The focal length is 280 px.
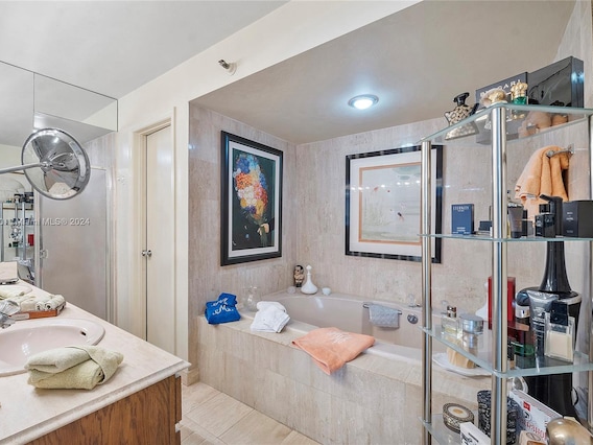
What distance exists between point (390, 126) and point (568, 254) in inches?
74.0

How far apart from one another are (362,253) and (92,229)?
2488mm

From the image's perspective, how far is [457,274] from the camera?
235cm

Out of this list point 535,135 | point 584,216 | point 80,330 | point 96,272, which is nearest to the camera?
point 584,216

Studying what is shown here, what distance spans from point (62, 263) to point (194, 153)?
1.30m

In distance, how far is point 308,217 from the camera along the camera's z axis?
3174 mm

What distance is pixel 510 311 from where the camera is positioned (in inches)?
35.5

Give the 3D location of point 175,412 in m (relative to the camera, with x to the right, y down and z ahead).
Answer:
(-0.40, 0.63, 0.92)

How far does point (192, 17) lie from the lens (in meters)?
1.67

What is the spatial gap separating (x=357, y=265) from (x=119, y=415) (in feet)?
7.74

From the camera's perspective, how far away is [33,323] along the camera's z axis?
4.06 ft

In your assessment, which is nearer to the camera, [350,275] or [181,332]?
[181,332]

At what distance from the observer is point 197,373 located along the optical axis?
2.21 metres

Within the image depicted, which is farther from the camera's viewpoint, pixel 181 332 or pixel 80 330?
pixel 181 332

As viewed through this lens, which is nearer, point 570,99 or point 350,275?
point 570,99

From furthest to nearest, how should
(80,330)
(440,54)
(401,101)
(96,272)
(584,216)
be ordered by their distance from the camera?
(96,272) > (401,101) > (440,54) > (80,330) > (584,216)

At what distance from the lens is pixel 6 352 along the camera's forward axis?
1134 mm

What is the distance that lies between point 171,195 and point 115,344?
1407 millimetres

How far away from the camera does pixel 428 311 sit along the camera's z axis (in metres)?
1.12

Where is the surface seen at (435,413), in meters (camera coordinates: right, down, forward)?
(0.62, 0.86, 1.28)

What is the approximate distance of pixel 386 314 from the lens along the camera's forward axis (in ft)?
8.23

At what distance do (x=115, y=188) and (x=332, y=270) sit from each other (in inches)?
91.2

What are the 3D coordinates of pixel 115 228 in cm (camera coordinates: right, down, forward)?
(-176, 6, 268)
